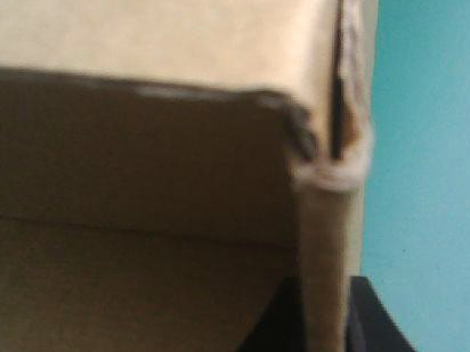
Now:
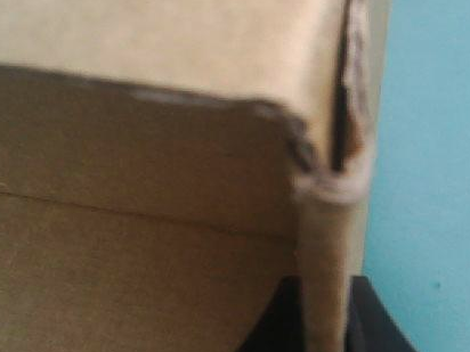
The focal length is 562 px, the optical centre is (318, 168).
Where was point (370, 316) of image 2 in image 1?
on the gripper
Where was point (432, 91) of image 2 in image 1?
out of view
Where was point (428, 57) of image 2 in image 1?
out of view
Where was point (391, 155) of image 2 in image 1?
out of view
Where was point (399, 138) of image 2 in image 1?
out of view
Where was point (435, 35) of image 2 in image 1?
out of view
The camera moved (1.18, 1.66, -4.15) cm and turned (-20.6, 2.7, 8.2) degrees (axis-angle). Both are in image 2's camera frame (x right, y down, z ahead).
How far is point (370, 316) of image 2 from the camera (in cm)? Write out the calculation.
Same point in image 1: it moves with the camera, so can't triangulate
Depth ≈ 10.0 cm
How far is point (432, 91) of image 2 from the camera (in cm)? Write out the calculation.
Same point in image 1: out of view, so can't triangulate
Depth ≈ 27.9 cm
